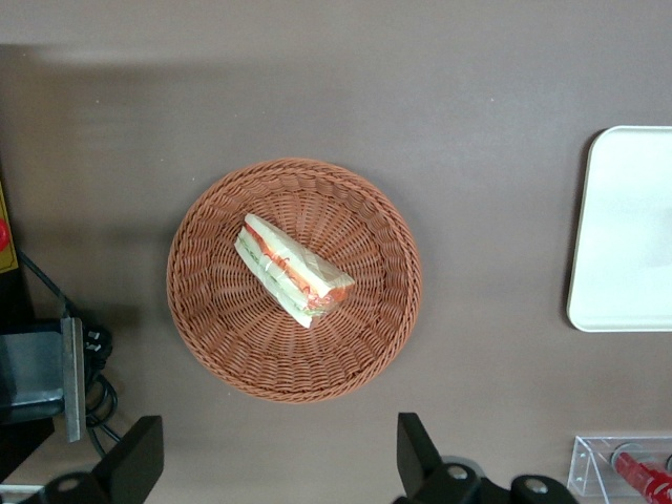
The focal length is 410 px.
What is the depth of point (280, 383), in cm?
51.2
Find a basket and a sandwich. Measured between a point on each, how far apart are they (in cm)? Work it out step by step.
Basket: pixel (211, 326), depth: about 50.6 cm
Sandwich: pixel (290, 268), depth: about 41.7 cm
Gap in the image plane: about 13.2 cm
Depth gap = 50.6 - 41.7 = 8.9 cm
Distance = sqrt(gap in the image plane^2 + depth gap^2) = sqrt(13.2^2 + 8.9^2) = 15.9 cm
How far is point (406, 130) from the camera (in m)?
0.491
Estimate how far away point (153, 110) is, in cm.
47.6
